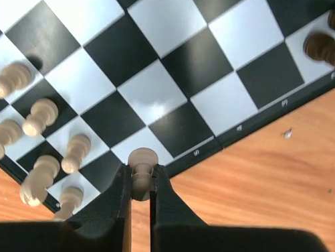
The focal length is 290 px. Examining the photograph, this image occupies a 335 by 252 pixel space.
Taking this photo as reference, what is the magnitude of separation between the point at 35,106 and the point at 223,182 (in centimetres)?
15.1

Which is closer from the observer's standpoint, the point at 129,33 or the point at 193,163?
the point at 129,33

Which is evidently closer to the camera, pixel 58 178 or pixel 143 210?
pixel 143 210

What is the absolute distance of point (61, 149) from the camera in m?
0.197

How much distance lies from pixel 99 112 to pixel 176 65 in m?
0.057

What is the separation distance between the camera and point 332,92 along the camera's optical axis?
197mm

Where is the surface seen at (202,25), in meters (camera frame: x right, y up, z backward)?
(0.019, 0.055, -0.161)

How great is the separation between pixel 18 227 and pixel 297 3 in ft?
0.556

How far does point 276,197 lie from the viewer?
0.240 meters

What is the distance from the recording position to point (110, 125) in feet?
0.619

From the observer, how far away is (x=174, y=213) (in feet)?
0.271

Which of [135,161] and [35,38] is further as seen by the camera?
[35,38]

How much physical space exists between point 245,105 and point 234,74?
0.022 metres

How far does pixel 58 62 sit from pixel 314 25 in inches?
5.78

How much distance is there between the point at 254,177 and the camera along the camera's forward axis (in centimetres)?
23.0

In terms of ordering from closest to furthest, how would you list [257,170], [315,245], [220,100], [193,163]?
[315,245], [220,100], [193,163], [257,170]

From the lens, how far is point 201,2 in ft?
0.509

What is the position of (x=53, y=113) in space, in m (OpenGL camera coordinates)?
(-0.071, 0.008, -0.177)

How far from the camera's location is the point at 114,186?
107 millimetres

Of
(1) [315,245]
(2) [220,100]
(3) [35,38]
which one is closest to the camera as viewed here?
(1) [315,245]

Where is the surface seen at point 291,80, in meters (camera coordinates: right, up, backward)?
(0.075, 0.027, -0.177)

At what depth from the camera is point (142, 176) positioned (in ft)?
0.393

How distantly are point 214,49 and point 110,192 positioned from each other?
10.6 centimetres
